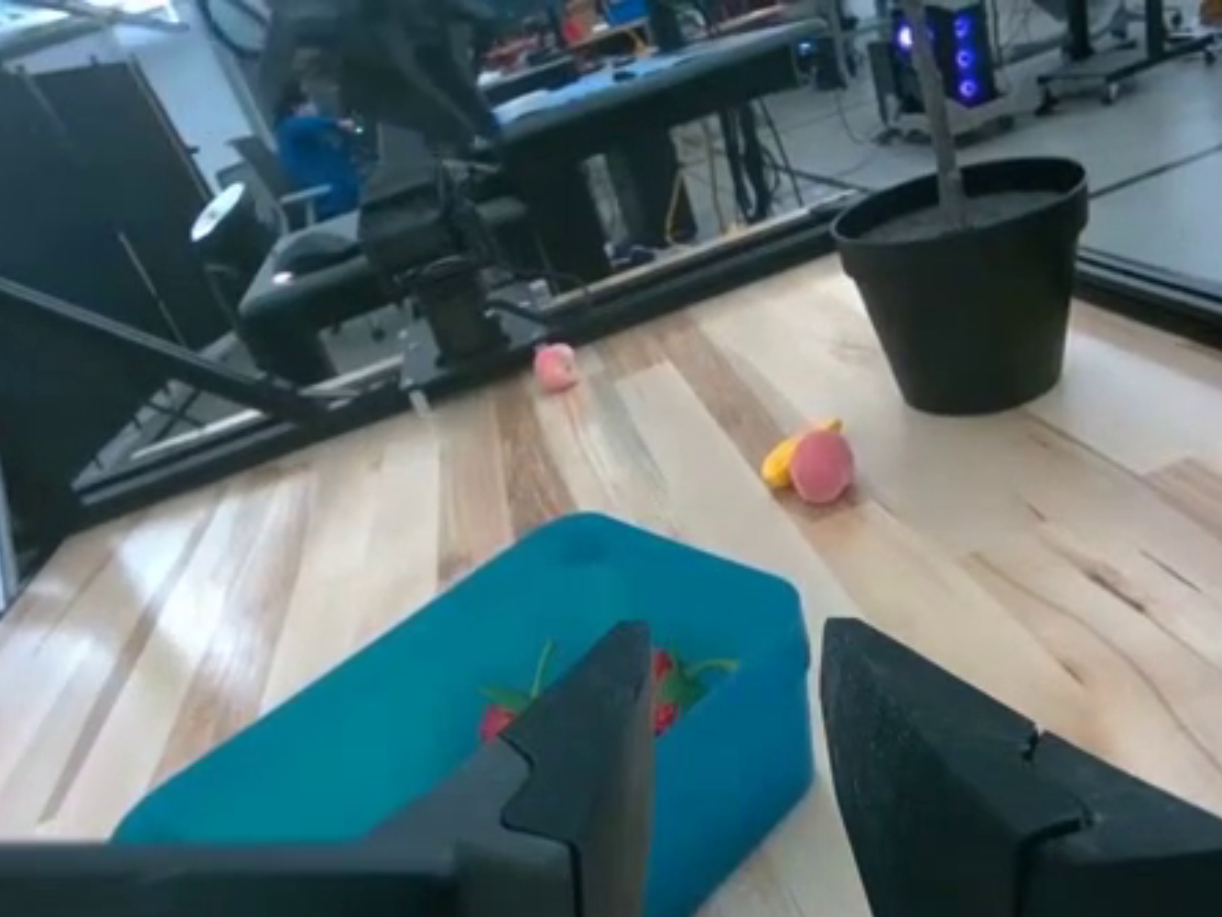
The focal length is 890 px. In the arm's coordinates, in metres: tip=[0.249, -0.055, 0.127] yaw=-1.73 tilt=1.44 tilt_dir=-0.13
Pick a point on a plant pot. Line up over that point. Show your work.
Plant pot: at (965, 289)
Spot straight below the gripper: below the image
Gap right in the image: about 0.117 m
Gap up in the image: about 0.318 m
Image right, in the arm's axes = (cos(yaw), sin(yaw)) = (cos(-1.73), sin(-1.73)) = (-0.159, -0.987)
Image up, in the arm's axes = (-sin(yaw), cos(yaw)) = (0.987, -0.159)
Move = gap right * image right + gap up * image up = 0.117 * (-0.159, -0.987) + 0.318 * (0.987, -0.159) = (0.295, -0.166) m
New position = tip + move = (0.249, -0.055) + (0.295, -0.166) = (0.544, -0.221) m
Distance to move = sqrt(0.295^2 + (-0.166)^2) = 0.338 m
Lined up to begin with (within 0.02 m)? 0.338 >= 0.02, so no
